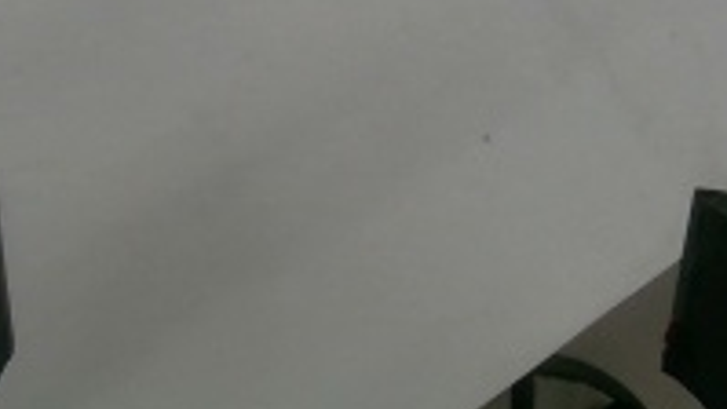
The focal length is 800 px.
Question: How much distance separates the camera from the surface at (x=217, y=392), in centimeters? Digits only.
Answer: 18.4

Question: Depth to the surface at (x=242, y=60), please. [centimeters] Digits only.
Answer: 18.2

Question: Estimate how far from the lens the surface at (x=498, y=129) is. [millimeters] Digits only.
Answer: 201

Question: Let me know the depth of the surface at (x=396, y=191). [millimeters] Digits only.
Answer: 194

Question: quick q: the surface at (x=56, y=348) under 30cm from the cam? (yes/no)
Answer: Yes

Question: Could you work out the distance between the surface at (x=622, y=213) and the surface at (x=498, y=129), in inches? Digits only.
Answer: 1.6

